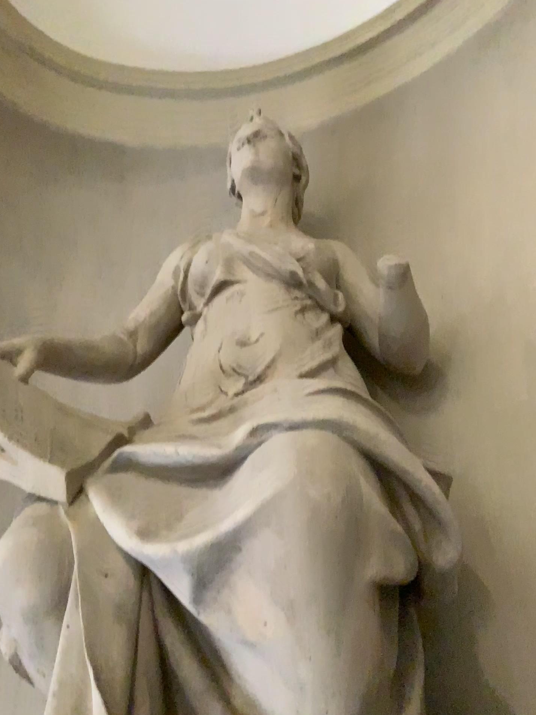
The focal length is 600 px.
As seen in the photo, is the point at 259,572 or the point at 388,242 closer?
the point at 259,572

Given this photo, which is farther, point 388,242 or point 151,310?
point 388,242

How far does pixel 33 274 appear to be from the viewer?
3.05 m

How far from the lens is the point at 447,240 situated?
2692 millimetres

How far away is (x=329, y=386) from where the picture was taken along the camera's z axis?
1598mm

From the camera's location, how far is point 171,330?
243 cm

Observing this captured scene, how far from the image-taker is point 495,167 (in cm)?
267

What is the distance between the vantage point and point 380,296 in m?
2.10

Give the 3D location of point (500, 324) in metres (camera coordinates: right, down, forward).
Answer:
(0.91, -0.13, 2.36)

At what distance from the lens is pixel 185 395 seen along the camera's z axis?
1.99 m

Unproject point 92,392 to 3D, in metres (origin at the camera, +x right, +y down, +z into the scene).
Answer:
(-0.68, 0.14, 2.34)

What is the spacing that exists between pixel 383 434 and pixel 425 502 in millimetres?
177

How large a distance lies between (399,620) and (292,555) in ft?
1.74

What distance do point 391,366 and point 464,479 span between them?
0.51m

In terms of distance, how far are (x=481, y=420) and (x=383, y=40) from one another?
2475mm

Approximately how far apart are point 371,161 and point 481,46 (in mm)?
759

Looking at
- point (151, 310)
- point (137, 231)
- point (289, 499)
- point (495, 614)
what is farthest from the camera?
point (137, 231)

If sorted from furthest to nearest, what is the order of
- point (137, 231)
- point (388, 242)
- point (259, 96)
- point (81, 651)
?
point (259, 96) > point (137, 231) > point (388, 242) > point (81, 651)

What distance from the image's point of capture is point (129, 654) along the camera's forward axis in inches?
46.6

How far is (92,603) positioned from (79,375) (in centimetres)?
102

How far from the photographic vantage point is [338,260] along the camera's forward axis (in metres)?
2.41

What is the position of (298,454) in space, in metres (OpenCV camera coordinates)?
(0.06, 0.19, 1.16)

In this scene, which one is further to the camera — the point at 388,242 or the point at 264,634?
the point at 388,242
